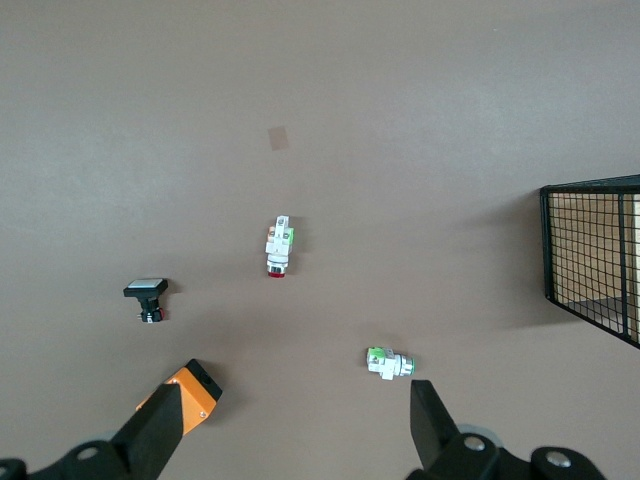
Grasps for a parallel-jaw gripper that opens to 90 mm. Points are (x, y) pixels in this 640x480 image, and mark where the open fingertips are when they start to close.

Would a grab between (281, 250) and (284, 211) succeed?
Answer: No

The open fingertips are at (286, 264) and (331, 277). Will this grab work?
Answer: No

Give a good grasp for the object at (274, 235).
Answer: [[262, 242], [299, 249]]

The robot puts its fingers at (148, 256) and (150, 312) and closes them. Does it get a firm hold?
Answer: No

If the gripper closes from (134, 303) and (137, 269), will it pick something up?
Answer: Yes

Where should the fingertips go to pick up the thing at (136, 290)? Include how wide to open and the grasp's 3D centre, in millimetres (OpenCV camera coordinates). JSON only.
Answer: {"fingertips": [[133, 274], [166, 325]], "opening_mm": 87, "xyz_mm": [-250, 80, 558]}

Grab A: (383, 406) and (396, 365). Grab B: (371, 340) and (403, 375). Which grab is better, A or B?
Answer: B

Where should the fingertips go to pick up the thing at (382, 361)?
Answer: [[372, 381], [393, 334]]

